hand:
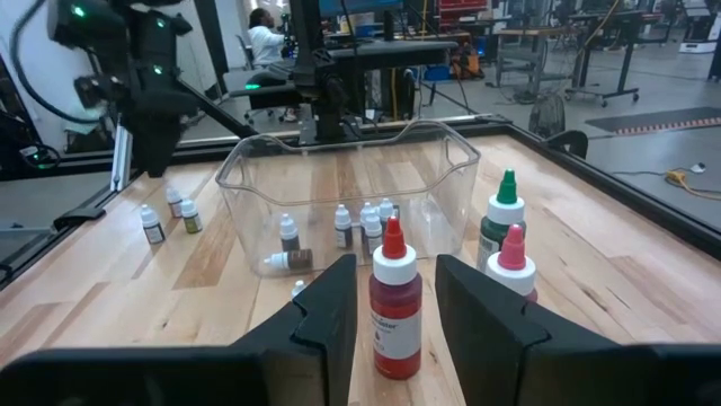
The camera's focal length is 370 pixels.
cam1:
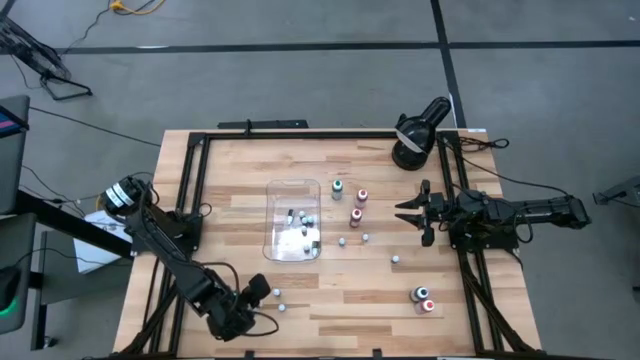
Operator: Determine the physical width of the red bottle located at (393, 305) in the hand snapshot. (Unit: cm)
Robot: Roughly 3.3 cm
